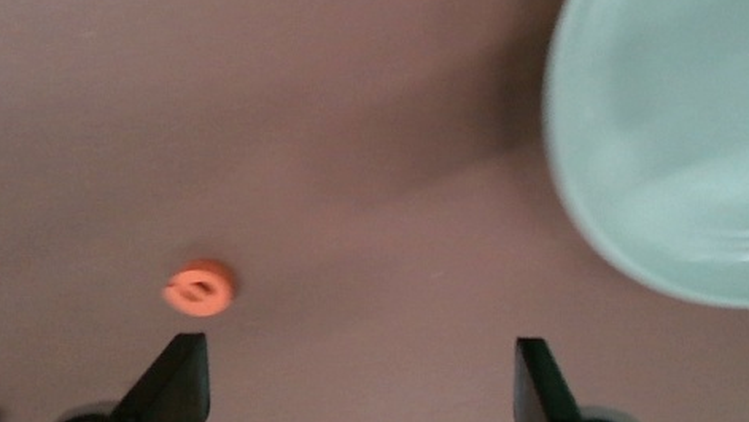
- the green plate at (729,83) depth along approach from fingertips: 74 millimetres.
- the green plate left/right from fingers: 133 millimetres to the right.
- TCP vertical move in camera frame for the green plate: Up.
